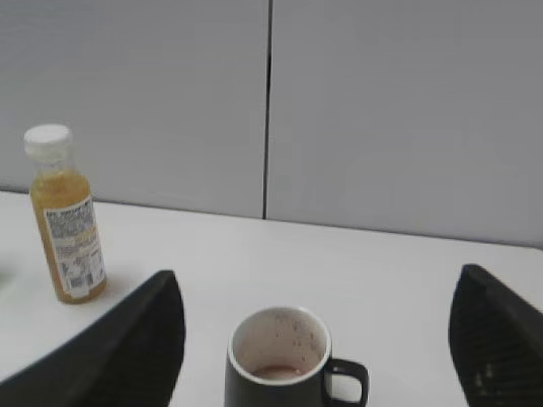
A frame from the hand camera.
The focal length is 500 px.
If the picture were mirrored horizontally, on which side of the black mug at (280, 403) would the bottle at (62, 198) show up, right or left? Answer: Right.
After turning the printed photo 360 degrees, which side of the bottle at (62, 198) is the black mug at (280, 403) on, right or left? Answer: Right.
In OpenGL-style texture coordinates with v = 0 at the bottom of the image, which has the greater v, the bottle at (62, 198) or the black mug at (280, 403)? Answer: The bottle.
If the photo were read like a map with north at the top, which of the bottle at (62, 198) or the black mug at (280, 403) would be further south? Answer: The black mug.
